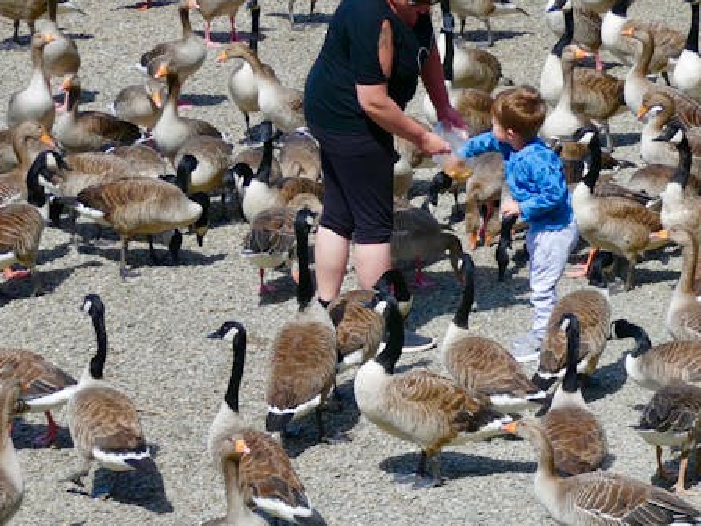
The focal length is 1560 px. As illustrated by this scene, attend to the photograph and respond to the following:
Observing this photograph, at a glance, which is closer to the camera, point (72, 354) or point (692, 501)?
point (692, 501)

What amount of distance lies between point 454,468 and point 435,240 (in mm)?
2802

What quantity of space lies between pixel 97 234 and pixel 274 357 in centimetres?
429

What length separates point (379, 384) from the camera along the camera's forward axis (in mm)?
9881

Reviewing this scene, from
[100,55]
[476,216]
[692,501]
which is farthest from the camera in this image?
[100,55]

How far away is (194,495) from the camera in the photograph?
9.87 m

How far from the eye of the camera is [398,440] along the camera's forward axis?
34.6ft

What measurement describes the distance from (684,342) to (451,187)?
4.03 metres

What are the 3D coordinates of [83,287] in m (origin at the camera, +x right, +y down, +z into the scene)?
(-2.20, 0.20, 13.03)

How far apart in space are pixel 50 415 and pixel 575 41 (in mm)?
8551

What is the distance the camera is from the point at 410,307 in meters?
11.9

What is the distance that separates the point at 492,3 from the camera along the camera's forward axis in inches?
691

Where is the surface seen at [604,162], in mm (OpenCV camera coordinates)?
(2274, -903, 13841)

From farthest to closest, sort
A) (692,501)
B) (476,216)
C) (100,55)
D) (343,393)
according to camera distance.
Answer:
(100,55) > (476,216) > (343,393) > (692,501)

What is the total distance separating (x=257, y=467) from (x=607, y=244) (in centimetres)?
441

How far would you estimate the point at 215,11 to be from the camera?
18.0 metres

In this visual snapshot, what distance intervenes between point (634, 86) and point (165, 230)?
488cm

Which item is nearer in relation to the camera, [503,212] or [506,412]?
[506,412]

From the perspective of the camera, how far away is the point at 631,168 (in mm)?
15020

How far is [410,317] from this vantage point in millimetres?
12354

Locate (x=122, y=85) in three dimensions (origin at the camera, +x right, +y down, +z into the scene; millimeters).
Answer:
(-2511, -1963, 17354)

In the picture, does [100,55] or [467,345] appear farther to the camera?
[100,55]

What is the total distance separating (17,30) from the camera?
18.7m
